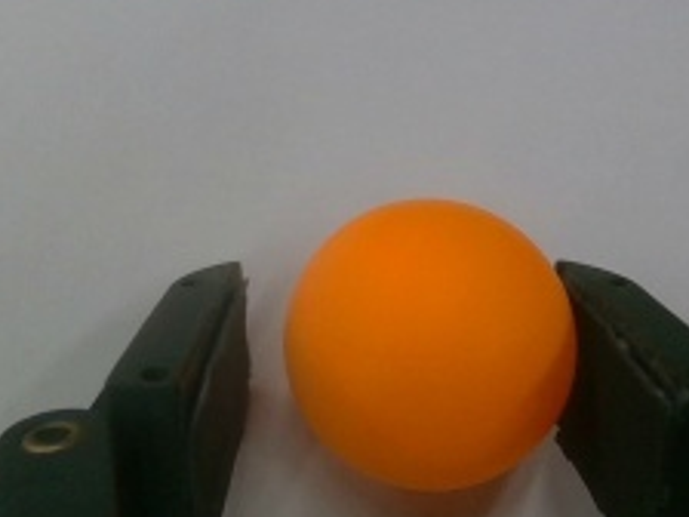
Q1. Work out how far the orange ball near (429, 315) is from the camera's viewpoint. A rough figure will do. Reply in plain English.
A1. The orange ball near (429, 315) is at a depth of 7 centimeters.

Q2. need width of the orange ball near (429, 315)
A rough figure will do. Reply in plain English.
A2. Side to side, the width of the orange ball near (429, 315) is about 3 centimeters.

